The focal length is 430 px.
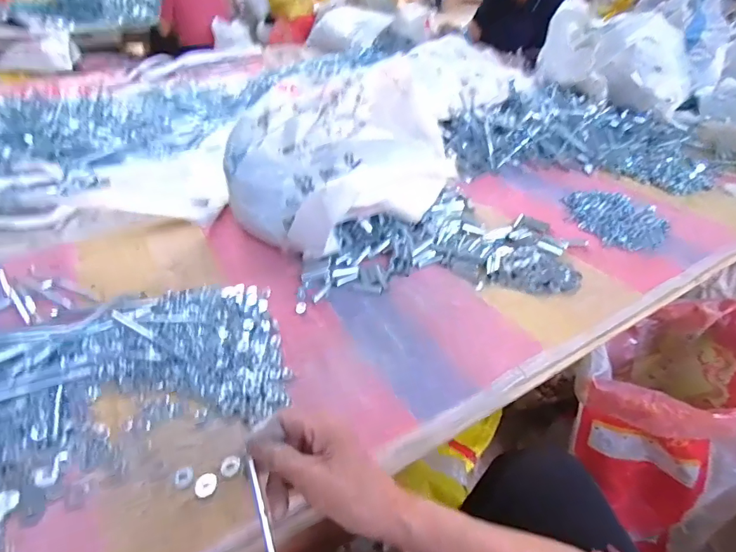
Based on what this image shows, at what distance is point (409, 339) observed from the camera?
0.556 meters

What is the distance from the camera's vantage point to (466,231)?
2.385ft

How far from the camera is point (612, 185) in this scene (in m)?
0.873

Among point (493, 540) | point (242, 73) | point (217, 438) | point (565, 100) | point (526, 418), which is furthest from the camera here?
point (242, 73)

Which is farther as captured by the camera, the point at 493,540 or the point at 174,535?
the point at 174,535

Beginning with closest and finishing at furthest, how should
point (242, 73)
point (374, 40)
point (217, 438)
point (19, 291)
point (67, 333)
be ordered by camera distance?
point (217, 438), point (67, 333), point (19, 291), point (242, 73), point (374, 40)

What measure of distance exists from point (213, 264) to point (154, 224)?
182mm

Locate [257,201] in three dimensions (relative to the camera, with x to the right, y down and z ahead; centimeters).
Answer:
(-18.0, -12.2, 70.1)

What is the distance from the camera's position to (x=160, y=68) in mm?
1944

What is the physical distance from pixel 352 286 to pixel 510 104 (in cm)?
71.3

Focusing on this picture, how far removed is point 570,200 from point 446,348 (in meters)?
0.477

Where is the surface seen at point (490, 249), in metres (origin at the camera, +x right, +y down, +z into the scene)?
(0.200, -0.043, 0.696)

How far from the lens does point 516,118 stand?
3.484ft

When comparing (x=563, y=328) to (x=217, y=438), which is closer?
(x=217, y=438)

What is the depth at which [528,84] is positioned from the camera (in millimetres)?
1104

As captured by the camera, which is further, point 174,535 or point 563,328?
point 563,328

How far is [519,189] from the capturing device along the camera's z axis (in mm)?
904

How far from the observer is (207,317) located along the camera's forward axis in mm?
565

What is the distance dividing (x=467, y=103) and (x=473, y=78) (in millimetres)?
64

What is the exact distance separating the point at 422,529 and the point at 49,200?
949 millimetres

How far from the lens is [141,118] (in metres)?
1.227

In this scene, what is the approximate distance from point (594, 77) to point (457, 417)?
1.030 metres

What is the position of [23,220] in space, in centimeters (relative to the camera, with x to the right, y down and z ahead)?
(-66.7, -10.7, 82.6)
